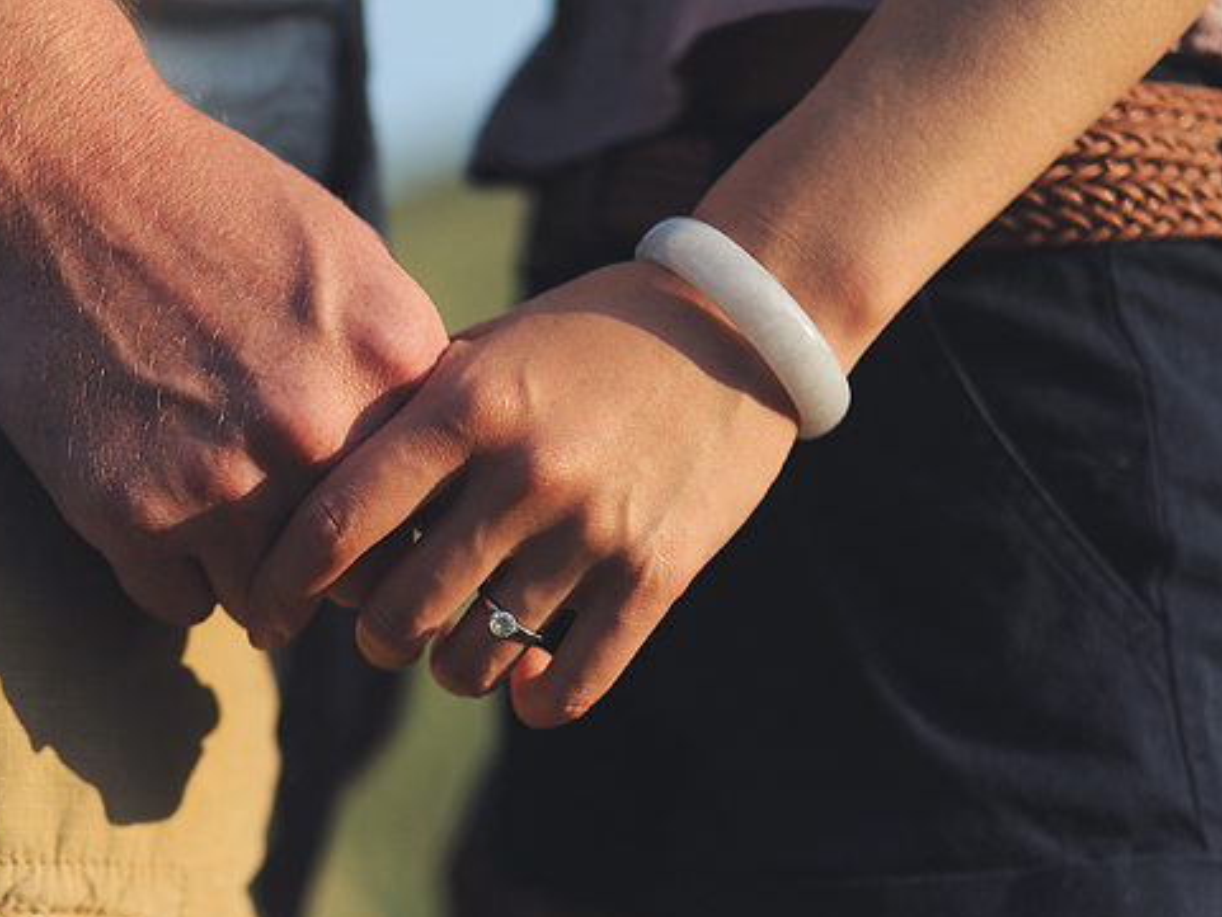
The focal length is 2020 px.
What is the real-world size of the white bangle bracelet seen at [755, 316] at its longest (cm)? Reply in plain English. I'd put the white bangle bracelet seen at [755, 316] at 6.8 cm.
